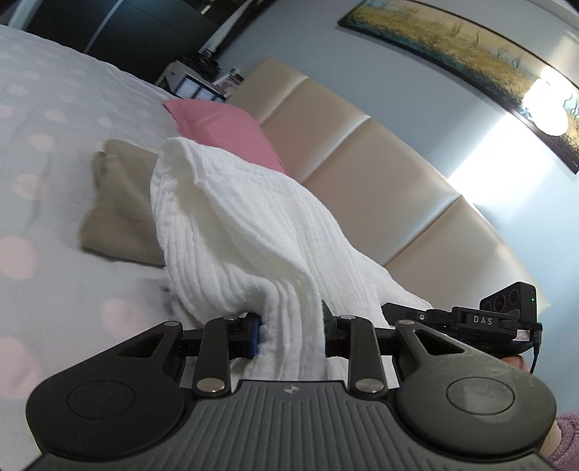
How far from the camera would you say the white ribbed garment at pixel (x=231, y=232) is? 12.3 cm
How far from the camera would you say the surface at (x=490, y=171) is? 73.8 cm
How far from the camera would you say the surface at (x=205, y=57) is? 169.6 cm
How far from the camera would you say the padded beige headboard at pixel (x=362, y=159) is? 92.0 cm
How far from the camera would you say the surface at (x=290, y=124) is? 113.7 cm
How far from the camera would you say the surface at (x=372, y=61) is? 105.2 cm
